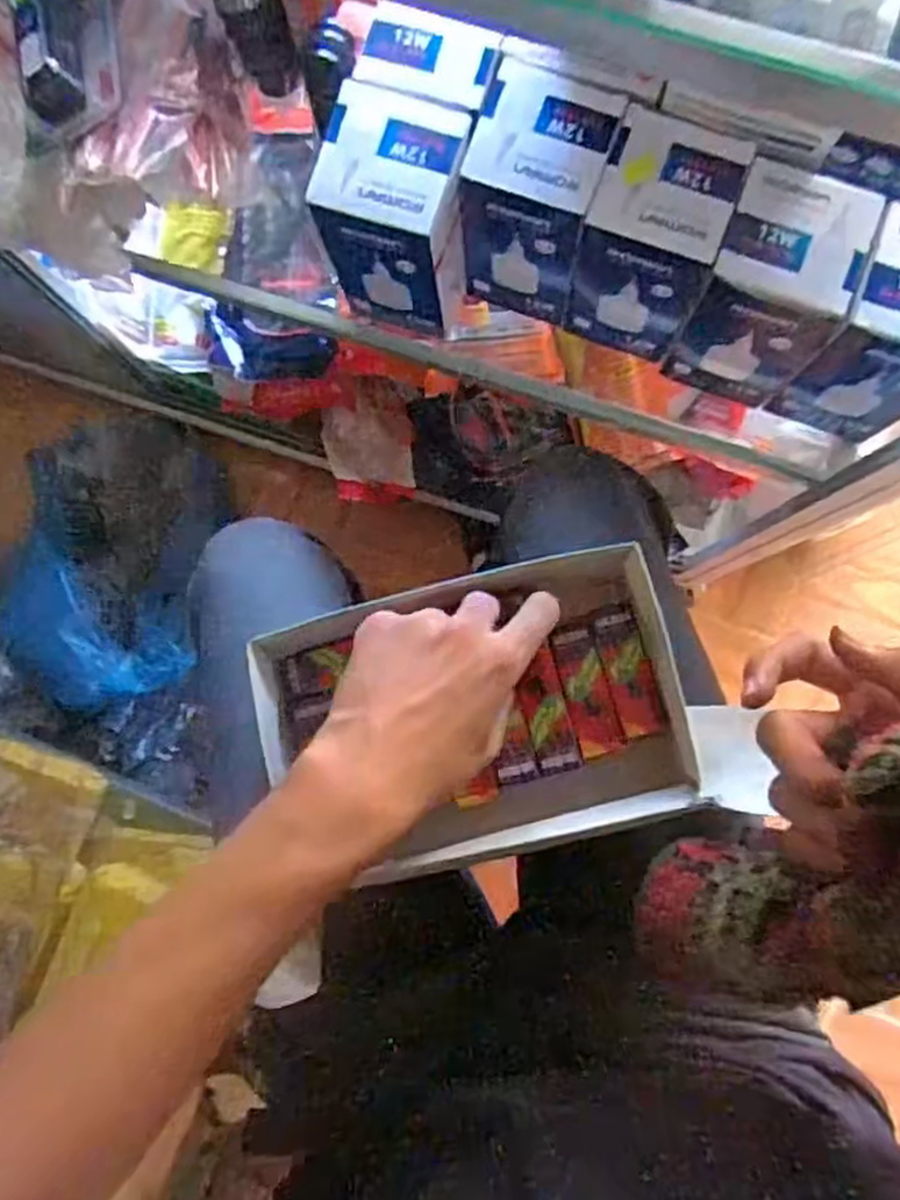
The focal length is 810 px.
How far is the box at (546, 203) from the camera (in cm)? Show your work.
Endpoints: (562, 76), (493, 305)
Real size ≈ 16.9 cm
Apparent size = √((562 - 493)² + (305 - 76)²) = 239 px
Depth = focal length × real size / apparent size = 810 × 16.9 / 239 = 57.3 cm
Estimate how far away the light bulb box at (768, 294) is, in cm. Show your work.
Endpoints: (847, 184), (749, 404)
Real size ≈ 16.8 cm
Apparent size = √((847 - 749)² + (404 - 184)²) = 241 px
Depth = focal length × real size / apparent size = 810 × 16.8 / 241 = 56.5 cm
